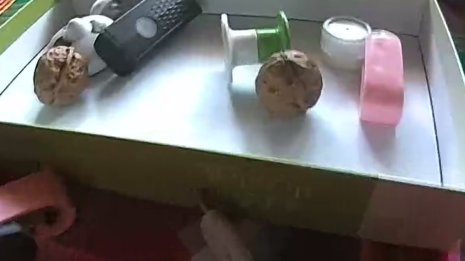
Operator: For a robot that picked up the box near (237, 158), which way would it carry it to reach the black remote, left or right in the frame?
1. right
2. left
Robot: 2
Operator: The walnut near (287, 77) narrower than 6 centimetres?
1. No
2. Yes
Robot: 2
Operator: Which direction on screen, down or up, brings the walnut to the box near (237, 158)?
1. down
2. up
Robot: 1
